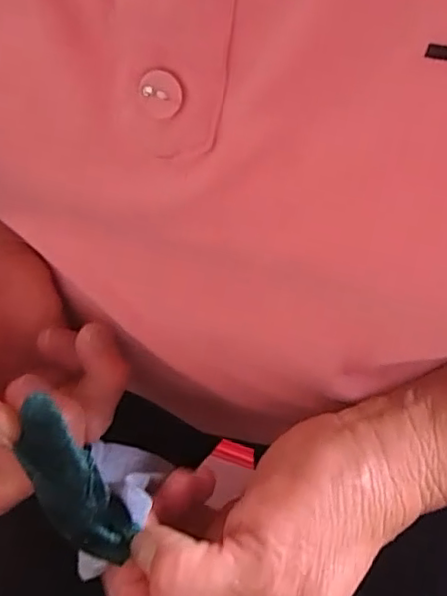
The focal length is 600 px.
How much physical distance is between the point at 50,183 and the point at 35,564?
40.1 cm

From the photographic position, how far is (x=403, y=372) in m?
0.25

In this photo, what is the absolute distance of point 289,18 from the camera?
0.469 feet

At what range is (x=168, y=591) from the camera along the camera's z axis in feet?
0.65

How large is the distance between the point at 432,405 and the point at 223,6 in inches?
6.40

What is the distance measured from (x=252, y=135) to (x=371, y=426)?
4.82 inches

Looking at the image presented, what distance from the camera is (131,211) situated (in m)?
0.20

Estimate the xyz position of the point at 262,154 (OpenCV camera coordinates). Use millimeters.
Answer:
(12, -39, 165)

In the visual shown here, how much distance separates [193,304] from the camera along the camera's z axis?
22.7 centimetres

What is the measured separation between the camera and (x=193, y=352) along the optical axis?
253 mm

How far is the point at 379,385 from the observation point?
0.25m

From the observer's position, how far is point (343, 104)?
0.15m

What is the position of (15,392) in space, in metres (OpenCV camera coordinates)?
(-0.082, 0.038, 0.255)

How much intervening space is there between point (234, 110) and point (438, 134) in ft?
0.18

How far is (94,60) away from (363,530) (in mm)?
173

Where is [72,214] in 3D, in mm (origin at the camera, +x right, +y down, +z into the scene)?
(-52, -30, 221)

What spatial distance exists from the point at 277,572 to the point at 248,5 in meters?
0.17

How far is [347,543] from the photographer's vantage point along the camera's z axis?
0.20 m
